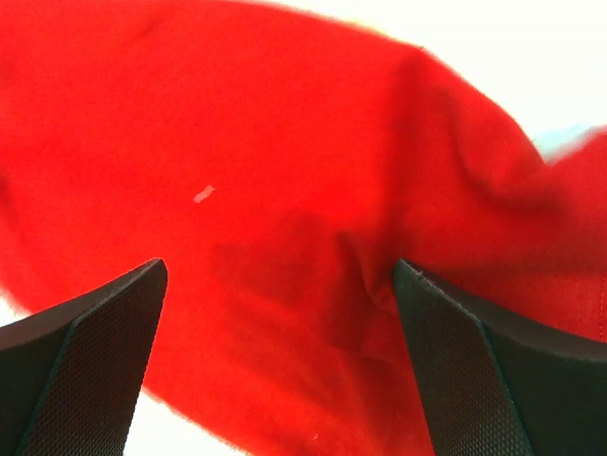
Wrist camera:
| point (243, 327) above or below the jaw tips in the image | Below. |
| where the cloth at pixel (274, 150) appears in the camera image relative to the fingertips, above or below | Above. |
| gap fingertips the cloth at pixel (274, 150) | 4.7 cm. |
